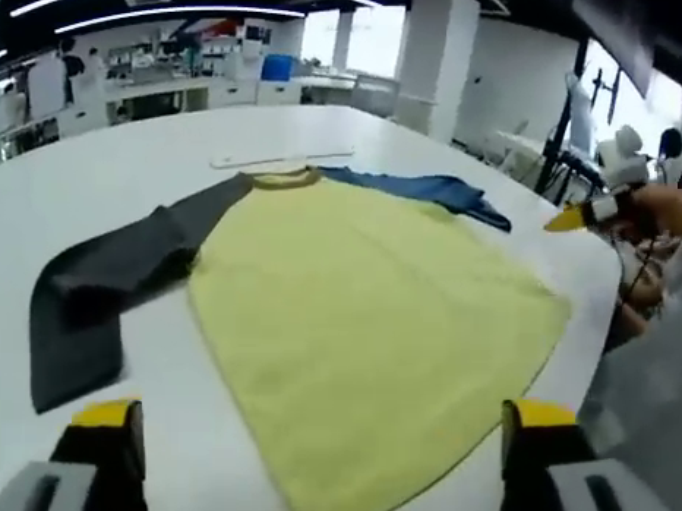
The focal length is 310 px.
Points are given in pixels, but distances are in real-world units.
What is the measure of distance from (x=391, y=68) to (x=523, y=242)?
558.6 centimetres

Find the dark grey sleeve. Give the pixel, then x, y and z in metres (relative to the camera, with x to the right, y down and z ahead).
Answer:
[101,290], at (-0.199, 0.026, 0.200)

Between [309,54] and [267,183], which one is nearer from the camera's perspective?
[267,183]

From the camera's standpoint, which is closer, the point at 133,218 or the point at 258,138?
the point at 133,218

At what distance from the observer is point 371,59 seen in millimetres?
5108

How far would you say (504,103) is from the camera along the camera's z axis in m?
4.042

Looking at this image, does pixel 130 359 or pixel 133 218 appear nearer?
pixel 130 359

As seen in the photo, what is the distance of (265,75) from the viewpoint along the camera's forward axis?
7.624ft

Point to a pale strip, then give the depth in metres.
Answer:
(262, 164), 0.513 metres

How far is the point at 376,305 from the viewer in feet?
0.877

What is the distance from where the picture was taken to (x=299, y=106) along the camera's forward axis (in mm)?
1101

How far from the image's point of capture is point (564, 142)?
0.801 metres

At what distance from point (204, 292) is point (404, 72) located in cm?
494.5

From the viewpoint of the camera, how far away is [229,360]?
19.6 centimetres

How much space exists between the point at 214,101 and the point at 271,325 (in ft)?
7.756

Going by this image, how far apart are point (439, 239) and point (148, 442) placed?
0.373 m

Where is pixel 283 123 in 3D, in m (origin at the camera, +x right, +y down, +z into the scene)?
(-0.158, -0.377, 0.813)

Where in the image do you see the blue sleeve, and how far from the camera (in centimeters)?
(423, 192), 50.7 centimeters

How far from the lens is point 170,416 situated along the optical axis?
15.2 centimetres

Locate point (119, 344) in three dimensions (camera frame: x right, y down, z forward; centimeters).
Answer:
(-16.7, 6.5, 18.2)
